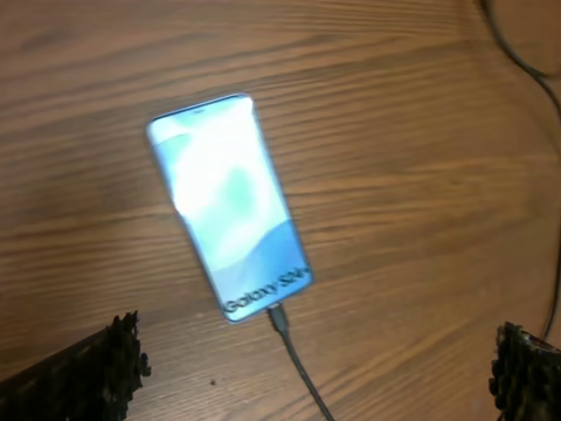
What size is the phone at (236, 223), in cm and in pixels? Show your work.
Physical size ≈ 15.6 cm
Endpoints: (196, 106), (265, 307)
Apparent size = √((265 − 196)² + (307 − 106)²) = 213 px
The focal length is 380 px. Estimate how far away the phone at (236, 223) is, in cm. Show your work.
Distance = focal length × physical size ÷ apparent size = 380 × 15.6 ÷ 213 = 27.8 cm
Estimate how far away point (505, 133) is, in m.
0.403
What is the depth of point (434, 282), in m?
0.372
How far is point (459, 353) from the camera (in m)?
0.390
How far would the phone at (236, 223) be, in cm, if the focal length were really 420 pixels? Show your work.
Distance = focal length × physical size ÷ apparent size = 420 × 15.6 ÷ 213 = 30.8 cm
